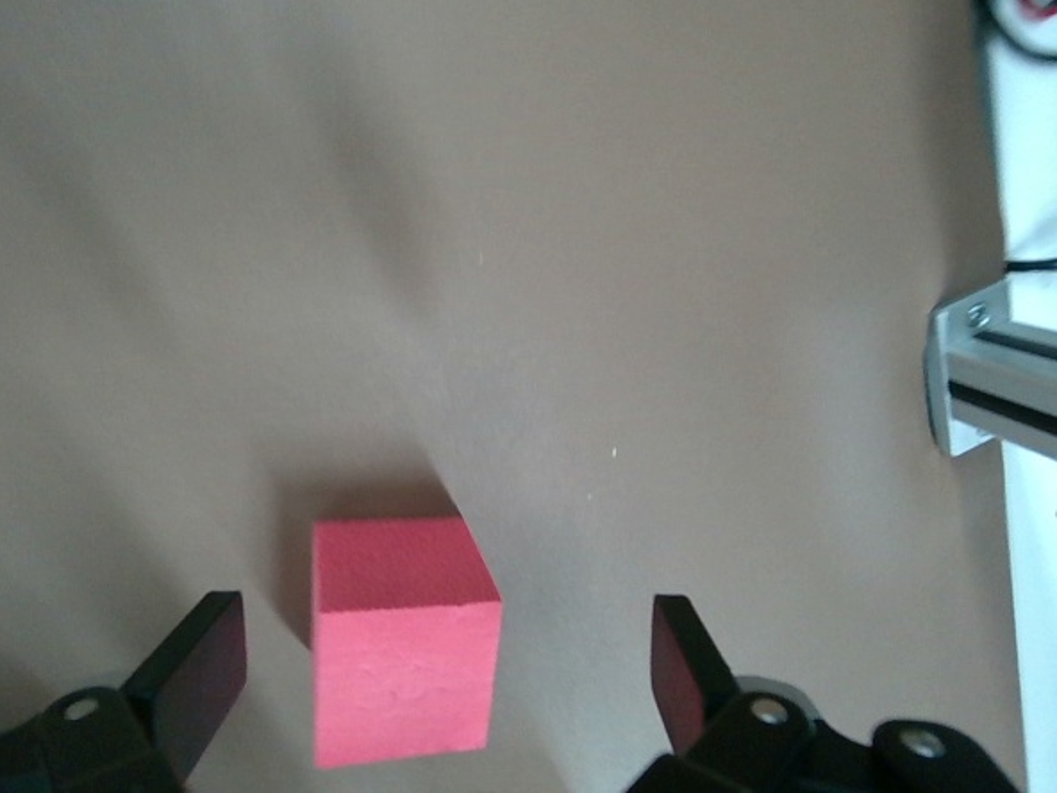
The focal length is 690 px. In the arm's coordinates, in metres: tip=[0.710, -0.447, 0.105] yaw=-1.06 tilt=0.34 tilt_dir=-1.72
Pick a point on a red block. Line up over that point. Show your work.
Red block: pixel (407, 601)
Where the gripper would land: (385, 455)
Gap right in the image: about -0.001 m
Gap up in the image: about -0.029 m
Image right, in the arm's axes = (cos(yaw), sin(yaw)) = (cos(-1.06), sin(-1.06)) = (0.489, -0.872)
Image up, in the arm's axes = (-sin(yaw), cos(yaw)) = (0.872, 0.489)
Move = gap right * image right + gap up * image up = -0.001 * (0.489, -0.872) + (-0.029) * (0.872, 0.489) = (-0.026, -0.013) m
New position = tip + move = (0.710, -0.447) + (-0.026, -0.013) = (0.684, -0.460) m
Length of the move = sqrt((-0.026)^2 + (-0.013)^2) = 0.029 m
Lined up before the move (within 0.02 m)? 0.029 >= 0.02, so no
